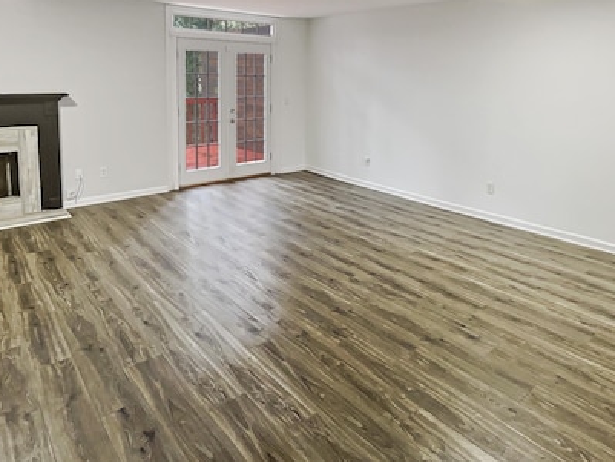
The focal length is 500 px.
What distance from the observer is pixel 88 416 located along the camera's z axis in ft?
7.72

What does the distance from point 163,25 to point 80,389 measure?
494 centimetres

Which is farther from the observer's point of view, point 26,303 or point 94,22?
point 94,22

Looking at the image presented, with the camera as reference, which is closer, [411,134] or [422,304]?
[422,304]

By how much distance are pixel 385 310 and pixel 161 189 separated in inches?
164

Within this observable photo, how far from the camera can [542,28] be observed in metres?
4.74

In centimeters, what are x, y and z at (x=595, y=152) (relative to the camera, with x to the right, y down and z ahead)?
(269, -73, 454)

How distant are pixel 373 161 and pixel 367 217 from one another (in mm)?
1564

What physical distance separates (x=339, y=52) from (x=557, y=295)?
486 centimetres

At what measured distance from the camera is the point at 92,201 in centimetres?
598

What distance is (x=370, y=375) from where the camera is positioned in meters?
2.69

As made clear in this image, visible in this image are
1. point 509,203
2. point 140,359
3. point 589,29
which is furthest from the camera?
point 509,203

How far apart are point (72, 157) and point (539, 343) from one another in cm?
513

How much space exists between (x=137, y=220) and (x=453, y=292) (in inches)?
135

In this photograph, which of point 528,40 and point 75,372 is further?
point 528,40

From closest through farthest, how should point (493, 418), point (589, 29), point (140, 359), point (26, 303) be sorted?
1. point (493, 418)
2. point (140, 359)
3. point (26, 303)
4. point (589, 29)

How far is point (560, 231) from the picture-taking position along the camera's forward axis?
4.96 metres

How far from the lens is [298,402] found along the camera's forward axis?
246cm

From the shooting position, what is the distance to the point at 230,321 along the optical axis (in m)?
3.25

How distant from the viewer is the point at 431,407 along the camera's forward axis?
244 centimetres

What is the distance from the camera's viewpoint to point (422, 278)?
398 cm

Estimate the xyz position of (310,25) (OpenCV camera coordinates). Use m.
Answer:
(0.05, -3.21, 7.64)

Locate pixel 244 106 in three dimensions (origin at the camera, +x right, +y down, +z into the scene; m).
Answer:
(-0.93, -1.86, 7.36)
